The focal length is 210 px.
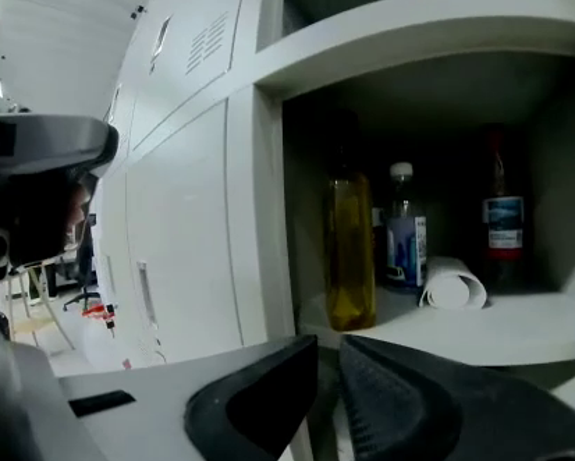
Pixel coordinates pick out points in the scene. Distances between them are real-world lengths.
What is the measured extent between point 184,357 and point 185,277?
0.120 m

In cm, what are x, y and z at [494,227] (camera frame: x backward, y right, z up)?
(-20.4, 28.1, 0.4)

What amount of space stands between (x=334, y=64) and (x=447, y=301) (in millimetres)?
244

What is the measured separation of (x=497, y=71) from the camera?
10.7 cm

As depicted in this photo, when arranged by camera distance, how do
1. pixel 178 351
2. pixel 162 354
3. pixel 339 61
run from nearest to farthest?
1. pixel 339 61
2. pixel 178 351
3. pixel 162 354

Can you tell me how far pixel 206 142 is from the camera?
182 mm

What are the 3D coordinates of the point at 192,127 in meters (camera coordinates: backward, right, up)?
(-0.197, -0.097, 0.102)

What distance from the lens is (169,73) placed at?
0.802 ft

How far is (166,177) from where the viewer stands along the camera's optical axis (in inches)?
9.14

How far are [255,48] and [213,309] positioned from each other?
0.231 metres

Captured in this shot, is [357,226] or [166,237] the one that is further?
[166,237]

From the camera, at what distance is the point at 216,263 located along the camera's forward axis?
0.180m

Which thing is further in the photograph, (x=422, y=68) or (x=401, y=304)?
(x=401, y=304)

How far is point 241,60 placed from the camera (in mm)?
155

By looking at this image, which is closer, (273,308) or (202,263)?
(273,308)

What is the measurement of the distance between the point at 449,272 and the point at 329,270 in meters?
0.134

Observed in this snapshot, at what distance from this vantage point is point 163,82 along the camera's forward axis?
25.3 centimetres

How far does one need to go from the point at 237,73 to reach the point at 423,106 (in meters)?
0.212

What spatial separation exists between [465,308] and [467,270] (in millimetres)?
44

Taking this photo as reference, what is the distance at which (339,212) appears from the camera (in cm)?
17.8

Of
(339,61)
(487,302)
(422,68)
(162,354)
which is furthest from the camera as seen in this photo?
(162,354)

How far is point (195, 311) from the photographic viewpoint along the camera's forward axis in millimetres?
209

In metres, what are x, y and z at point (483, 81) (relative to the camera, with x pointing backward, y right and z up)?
(-0.128, 0.189, 0.155)
